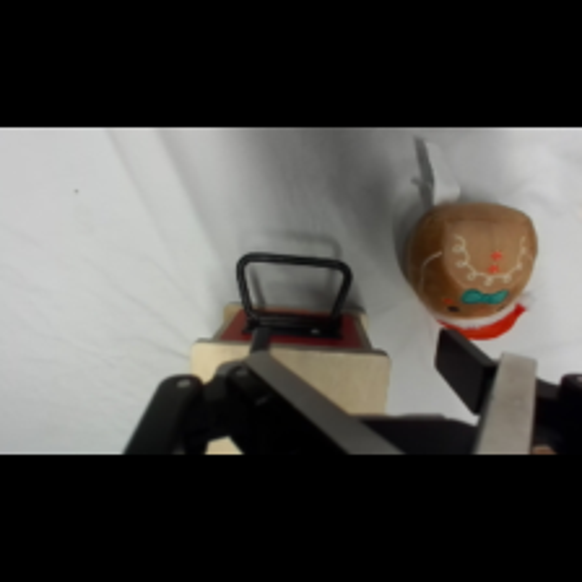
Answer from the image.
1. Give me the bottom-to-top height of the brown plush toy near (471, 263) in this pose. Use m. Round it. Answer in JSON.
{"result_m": 0.07}
